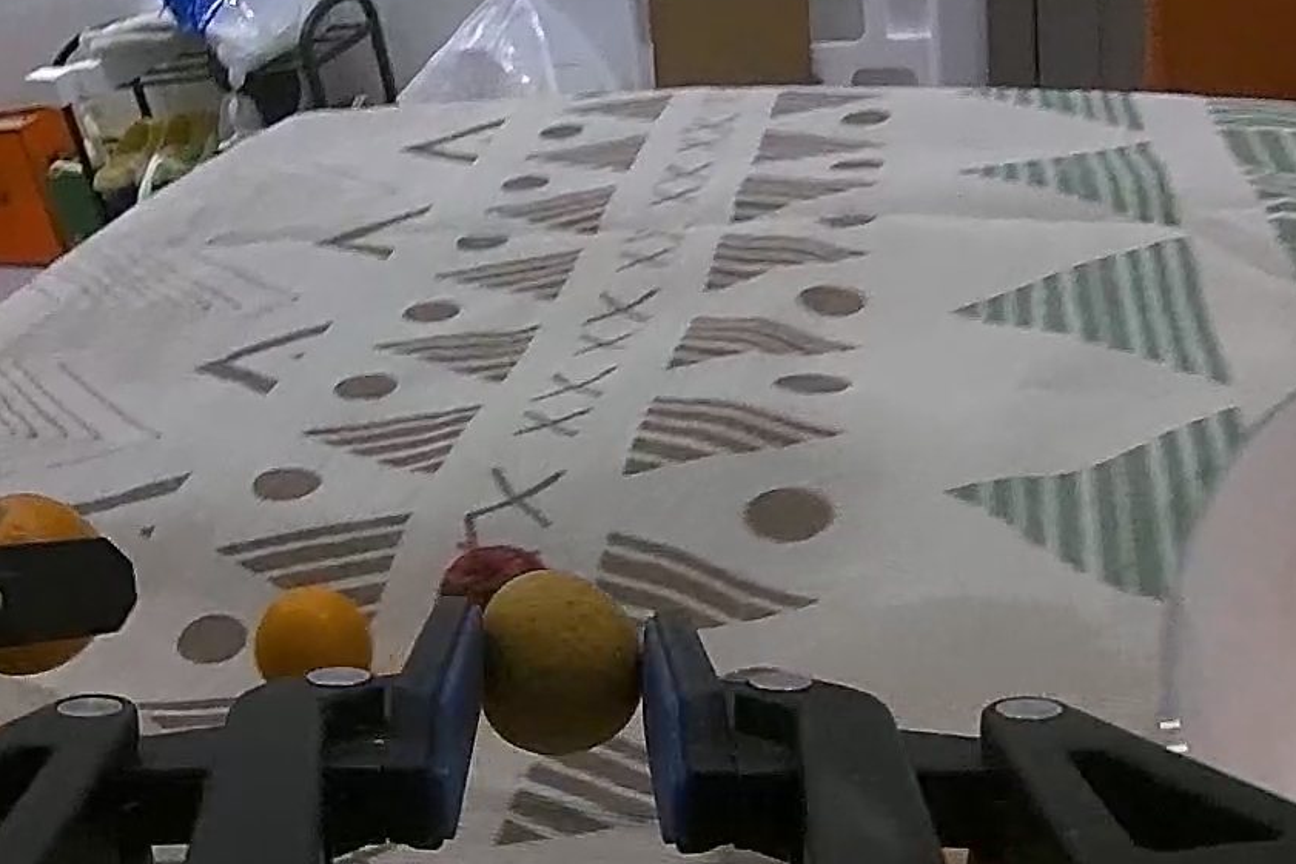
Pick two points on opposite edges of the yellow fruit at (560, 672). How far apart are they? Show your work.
Physical size ~ 2.1 cm
Endpoints: (560, 573), (560, 753)
Size in the image = 753 - 573 = 180 px
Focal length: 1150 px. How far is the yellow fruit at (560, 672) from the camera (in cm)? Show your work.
Depth = focal length * physical size / size in the image = 1150 * 2.1 / 180 = 13.4 cm
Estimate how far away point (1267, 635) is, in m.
0.170
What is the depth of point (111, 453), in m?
0.327
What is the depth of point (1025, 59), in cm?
157.0
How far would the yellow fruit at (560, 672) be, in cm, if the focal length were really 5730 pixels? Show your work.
Depth = focal length * physical size / size in the image = 5730 * 2.1 / 180 = 66.8 cm
